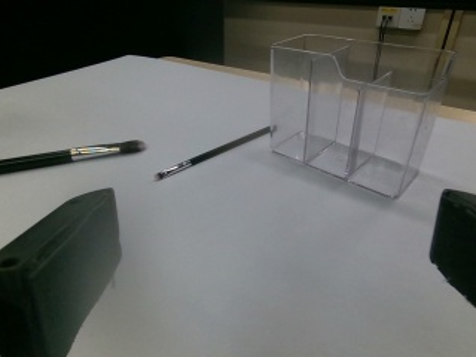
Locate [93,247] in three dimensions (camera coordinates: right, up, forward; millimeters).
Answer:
(-32, -15, 73)

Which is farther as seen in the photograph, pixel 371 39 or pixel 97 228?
pixel 371 39

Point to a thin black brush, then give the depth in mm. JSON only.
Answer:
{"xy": [213, 154], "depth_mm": 318}

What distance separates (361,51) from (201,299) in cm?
23.4

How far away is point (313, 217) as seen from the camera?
0.237 metres

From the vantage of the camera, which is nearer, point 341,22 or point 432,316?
point 432,316

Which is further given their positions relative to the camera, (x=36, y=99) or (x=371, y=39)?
(x=371, y=39)

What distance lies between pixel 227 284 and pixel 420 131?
166mm

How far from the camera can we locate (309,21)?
147.0 centimetres

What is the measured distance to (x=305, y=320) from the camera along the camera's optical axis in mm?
171

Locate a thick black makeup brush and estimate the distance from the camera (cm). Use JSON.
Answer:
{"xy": [60, 156], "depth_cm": 31.4}

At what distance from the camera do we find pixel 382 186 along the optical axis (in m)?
0.250

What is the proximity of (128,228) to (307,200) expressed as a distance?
0.137m

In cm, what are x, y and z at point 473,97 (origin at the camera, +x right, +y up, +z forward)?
(93.2, 32.1, 124.7)

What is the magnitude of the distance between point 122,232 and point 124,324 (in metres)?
0.076

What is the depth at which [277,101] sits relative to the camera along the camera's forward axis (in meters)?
0.286

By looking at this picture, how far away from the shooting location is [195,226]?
23.6 centimetres

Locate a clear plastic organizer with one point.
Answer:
(357, 110)

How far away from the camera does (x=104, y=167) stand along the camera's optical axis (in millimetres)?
312

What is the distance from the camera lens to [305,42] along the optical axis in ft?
0.967
